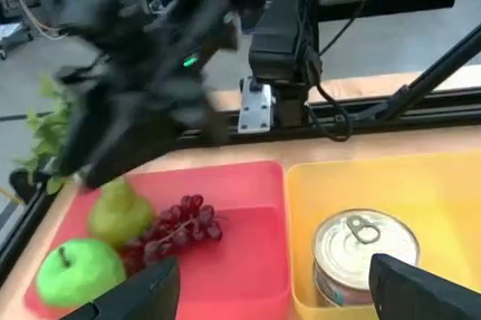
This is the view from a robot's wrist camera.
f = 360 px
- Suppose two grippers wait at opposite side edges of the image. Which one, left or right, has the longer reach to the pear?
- right
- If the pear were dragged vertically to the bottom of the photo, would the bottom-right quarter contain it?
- no
